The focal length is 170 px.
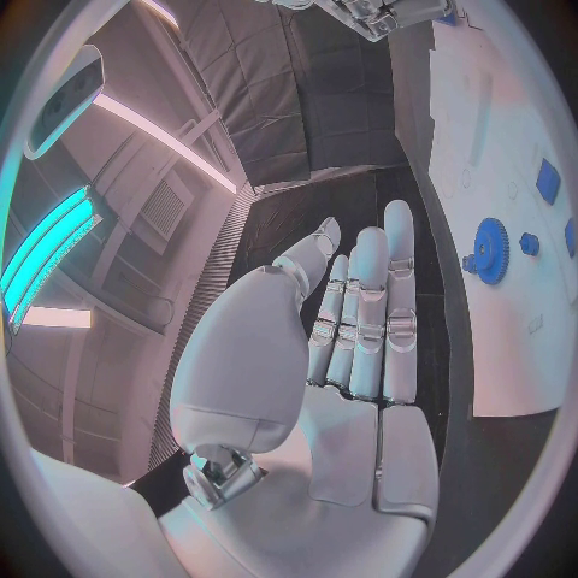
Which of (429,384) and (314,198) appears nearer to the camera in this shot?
(429,384)

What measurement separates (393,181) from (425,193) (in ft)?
2.975

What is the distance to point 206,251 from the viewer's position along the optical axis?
164.8 cm

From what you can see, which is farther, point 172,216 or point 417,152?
point 172,216

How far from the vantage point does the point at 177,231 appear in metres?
1.473

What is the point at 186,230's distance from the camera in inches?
60.59

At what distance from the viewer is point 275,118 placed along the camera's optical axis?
1009mm

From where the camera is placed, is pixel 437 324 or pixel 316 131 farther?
pixel 316 131

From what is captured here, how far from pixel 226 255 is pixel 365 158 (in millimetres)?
1338

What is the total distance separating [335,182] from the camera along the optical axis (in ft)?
3.840

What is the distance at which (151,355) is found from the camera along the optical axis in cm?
114.3

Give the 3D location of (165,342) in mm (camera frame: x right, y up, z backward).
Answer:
(-1175, -381, -1236)

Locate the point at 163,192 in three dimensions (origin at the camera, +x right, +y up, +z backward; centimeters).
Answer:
(-135.1, 83.6, -129.3)

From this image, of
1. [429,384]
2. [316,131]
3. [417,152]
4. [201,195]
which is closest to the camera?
[417,152]

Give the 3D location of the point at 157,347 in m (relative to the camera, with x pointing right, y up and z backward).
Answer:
(-1.253, -0.417, -1.191)

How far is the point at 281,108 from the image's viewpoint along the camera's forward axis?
0.948 m

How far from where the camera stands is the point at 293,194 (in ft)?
4.360

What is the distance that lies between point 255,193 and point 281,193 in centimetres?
40.6

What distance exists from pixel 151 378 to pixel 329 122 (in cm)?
226.8

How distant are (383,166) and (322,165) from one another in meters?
0.512

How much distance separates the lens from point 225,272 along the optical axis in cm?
127.6

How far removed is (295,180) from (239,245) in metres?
0.704

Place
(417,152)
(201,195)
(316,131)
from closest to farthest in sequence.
(417,152), (316,131), (201,195)
